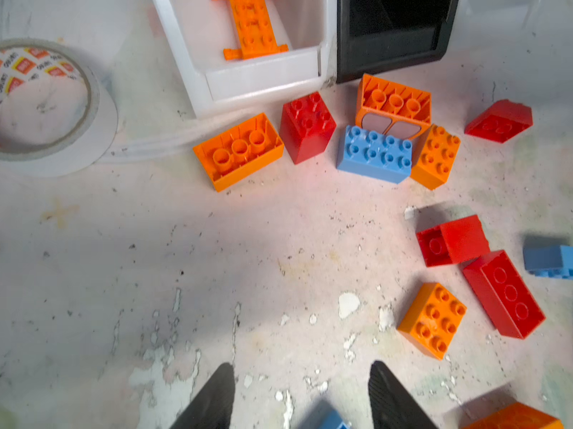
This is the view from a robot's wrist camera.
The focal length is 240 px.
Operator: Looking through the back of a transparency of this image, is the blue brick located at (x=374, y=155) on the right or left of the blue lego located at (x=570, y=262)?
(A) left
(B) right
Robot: B
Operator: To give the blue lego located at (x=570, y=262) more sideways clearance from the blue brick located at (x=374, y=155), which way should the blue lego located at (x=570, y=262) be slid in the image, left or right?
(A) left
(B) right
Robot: B
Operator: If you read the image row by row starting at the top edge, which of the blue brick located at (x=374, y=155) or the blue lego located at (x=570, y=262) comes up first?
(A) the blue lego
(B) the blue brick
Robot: B
